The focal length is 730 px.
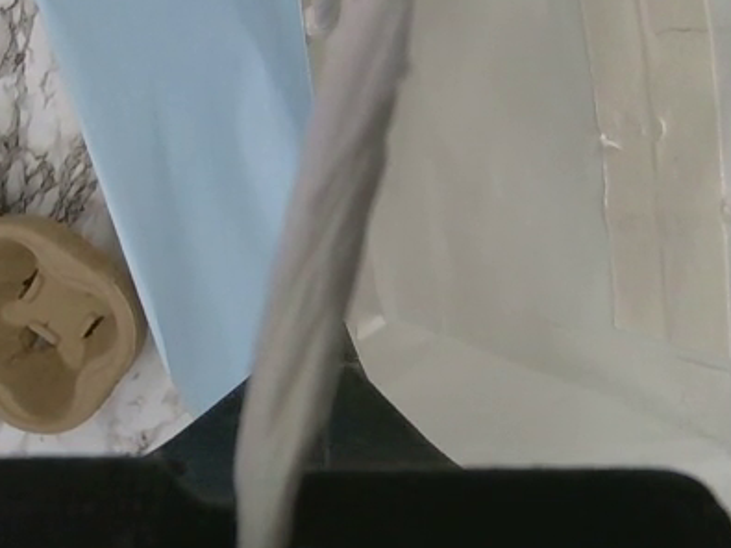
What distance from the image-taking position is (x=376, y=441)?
0.086 metres

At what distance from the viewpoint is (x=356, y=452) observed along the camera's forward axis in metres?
0.083

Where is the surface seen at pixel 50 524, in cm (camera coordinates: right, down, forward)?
(-1.4, 1.1, 3.2)

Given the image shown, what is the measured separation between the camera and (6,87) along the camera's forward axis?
0.398 meters

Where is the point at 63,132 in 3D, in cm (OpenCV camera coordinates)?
(-17.1, -8.0, 40.2)

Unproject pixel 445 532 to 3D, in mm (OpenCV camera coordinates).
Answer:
(4, 11, 33)

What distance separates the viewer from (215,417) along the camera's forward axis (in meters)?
0.094

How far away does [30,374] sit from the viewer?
1.315ft

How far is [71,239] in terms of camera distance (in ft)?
1.208

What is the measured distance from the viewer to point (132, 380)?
44.1 cm

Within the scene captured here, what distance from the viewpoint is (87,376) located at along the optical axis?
383mm

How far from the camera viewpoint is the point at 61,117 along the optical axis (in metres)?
0.400
